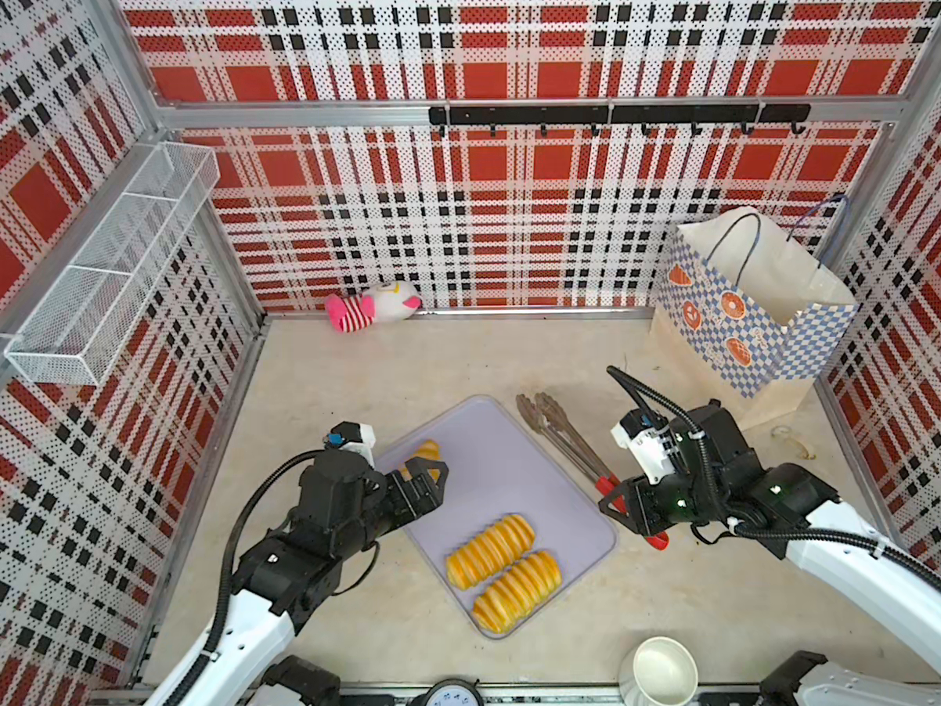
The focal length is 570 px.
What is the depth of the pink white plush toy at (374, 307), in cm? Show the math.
True size ≈ 18.7 cm
Opposite edges: (327, 317), (420, 297)
Size in pixels = sqrt((420 - 327)^2 + (317 - 297)^2) = 95 px
Distance from the camera = focal length * true size / size in pixels = 570 * 18.7 / 95 = 112.2 cm
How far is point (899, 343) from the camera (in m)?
0.96
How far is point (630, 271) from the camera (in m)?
1.23
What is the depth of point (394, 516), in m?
0.69
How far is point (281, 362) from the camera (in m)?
1.18
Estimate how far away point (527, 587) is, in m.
0.83
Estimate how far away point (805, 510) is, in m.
0.53
